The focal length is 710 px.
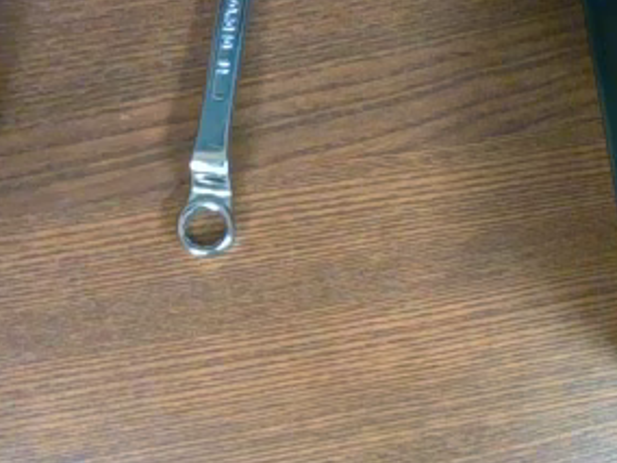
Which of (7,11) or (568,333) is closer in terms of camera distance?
(568,333)

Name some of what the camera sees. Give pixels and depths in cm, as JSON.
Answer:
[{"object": "slim steel wrench", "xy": [227, 55], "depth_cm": 24.1}]

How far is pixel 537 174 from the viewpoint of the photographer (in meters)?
0.242

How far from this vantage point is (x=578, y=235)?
23.9 cm

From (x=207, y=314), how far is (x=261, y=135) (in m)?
0.064

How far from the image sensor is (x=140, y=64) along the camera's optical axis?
0.837 feet

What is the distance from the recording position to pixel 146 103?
254 mm

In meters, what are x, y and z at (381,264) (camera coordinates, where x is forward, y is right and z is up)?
(0.245, 0.026, -0.011)

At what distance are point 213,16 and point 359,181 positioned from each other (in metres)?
0.075

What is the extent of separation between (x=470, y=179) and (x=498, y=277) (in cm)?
3.6

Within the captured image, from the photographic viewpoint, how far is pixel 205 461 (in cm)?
24.7

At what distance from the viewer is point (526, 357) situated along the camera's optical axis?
0.784ft

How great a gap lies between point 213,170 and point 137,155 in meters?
0.031

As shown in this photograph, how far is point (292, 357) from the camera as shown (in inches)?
9.68

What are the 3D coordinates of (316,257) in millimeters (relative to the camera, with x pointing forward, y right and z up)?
(247, 4, -9)

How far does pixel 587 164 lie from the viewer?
24.0 centimetres
